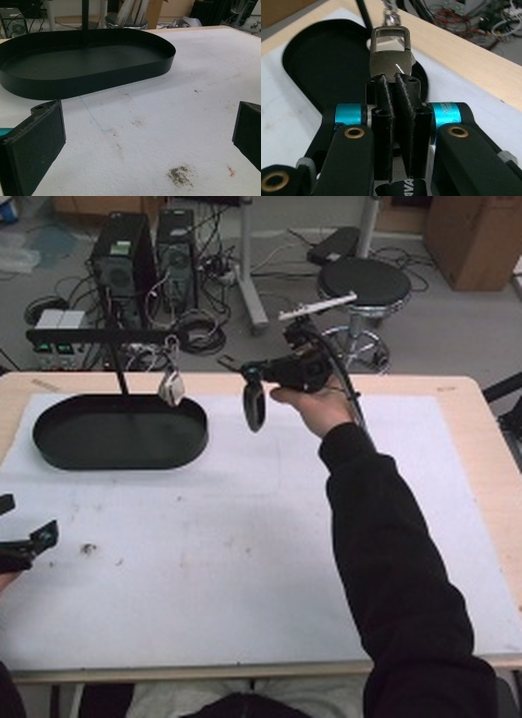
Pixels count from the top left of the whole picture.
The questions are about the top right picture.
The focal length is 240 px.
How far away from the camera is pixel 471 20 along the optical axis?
1394mm

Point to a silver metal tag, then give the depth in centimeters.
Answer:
(391, 59), 15.9 centimeters

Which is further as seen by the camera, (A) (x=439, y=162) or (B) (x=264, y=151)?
(B) (x=264, y=151)

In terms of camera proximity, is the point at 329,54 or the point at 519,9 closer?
the point at 329,54

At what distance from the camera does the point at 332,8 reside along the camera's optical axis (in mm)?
560

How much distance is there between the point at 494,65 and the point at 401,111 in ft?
1.103

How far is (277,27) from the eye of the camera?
166.5 centimetres

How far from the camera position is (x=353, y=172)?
5.4cm

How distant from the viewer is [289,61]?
428 millimetres

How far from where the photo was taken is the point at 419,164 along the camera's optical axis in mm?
86

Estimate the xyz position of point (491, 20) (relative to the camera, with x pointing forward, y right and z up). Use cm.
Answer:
(132.6, 53.8, 42.6)

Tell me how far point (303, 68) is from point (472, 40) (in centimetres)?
105.6

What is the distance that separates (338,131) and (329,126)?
0.042 ft

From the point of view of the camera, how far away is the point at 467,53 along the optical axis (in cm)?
40.7

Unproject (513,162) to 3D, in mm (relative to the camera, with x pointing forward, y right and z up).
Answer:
(69, 33, -17)

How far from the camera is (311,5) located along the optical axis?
179.7cm

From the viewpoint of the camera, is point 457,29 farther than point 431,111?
Yes

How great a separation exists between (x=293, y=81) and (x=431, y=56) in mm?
242
